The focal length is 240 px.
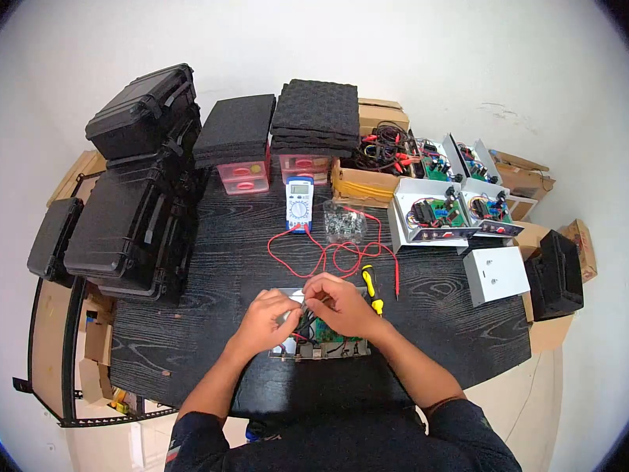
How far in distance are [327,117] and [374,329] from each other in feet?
1.49

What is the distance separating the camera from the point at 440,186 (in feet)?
1.98

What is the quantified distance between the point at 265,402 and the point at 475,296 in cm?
56.8

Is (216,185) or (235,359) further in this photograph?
(216,185)

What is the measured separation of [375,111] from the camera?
0.94 metres

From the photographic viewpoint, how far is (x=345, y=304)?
376 millimetres

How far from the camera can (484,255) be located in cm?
52.6

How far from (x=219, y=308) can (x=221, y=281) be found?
0.07m

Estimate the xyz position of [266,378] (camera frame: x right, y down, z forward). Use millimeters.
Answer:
(-101, 304, 443)

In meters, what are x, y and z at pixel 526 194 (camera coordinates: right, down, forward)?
(1.587, -0.306, 1.256)

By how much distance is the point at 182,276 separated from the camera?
20.99 inches

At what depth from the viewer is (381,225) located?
630 mm

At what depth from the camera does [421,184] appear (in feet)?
1.94

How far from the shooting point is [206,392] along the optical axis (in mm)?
336

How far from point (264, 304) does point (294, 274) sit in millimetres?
192

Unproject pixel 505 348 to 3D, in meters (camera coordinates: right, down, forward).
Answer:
(0.528, 0.308, 0.450)

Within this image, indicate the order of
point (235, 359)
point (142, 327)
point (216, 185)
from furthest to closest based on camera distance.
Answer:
1. point (216, 185)
2. point (142, 327)
3. point (235, 359)

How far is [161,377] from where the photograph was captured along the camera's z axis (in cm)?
41.5

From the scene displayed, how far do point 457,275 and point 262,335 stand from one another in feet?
1.70

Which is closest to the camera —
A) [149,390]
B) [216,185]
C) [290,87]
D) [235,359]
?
[235,359]

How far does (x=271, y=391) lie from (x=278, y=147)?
1.816ft

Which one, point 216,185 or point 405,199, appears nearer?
point 405,199

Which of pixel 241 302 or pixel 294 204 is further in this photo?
pixel 294 204
